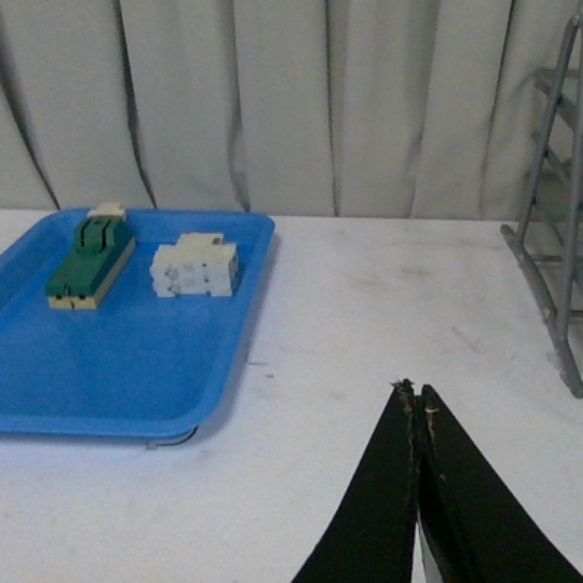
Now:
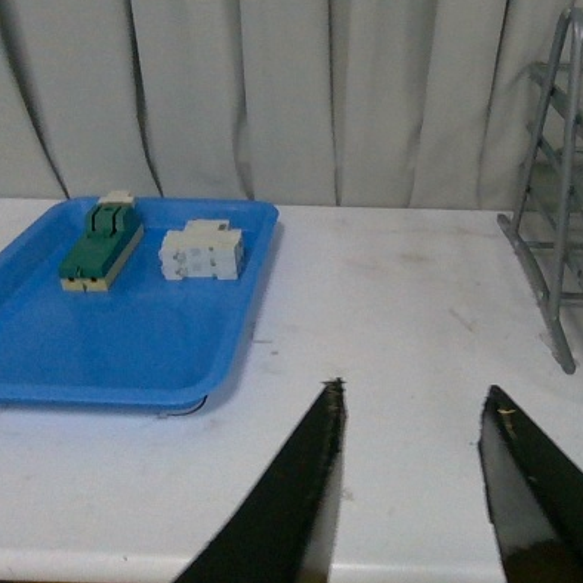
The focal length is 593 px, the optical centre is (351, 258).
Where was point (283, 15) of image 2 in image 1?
[278, 21]
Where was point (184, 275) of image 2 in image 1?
[176, 293]
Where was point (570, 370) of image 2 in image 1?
[579, 394]
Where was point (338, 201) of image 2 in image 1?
[336, 212]
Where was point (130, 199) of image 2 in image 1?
[121, 211]
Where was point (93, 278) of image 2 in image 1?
[82, 296]
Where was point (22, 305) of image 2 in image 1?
[7, 324]
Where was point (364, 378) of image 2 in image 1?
[364, 403]
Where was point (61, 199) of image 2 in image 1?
[51, 210]
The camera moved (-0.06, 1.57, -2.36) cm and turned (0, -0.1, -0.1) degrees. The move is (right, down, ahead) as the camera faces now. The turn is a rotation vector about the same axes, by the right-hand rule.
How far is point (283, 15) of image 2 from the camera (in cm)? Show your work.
In image 1: (278, 21)
Lens distortion: small
With the camera's turn undone = (278, 21) rotated by (0, 0.1, 0.1) degrees = (279, 21)
Shift in y = 21 - 15 = 6 px, too small to triangulate
Depth by eye ≈ 61.5 cm
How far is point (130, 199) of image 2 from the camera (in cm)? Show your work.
In image 1: (121, 211)
Lens distortion: small
With the camera's turn undone = (121, 211) rotated by (0, 0.1, 0.1) degrees = (122, 211)
Shift in y = 211 - 199 = 12 px
Pixels from centre = 211 - 258 = -47 px
Depth = (focal length · move down - pixels from centre · move ahead) / shift = (593 · 1.57 - (-47) · (-2.36)) / 12 = (931.01 - 110.92) / 12 = 820.09 / 12 = 68.3 cm
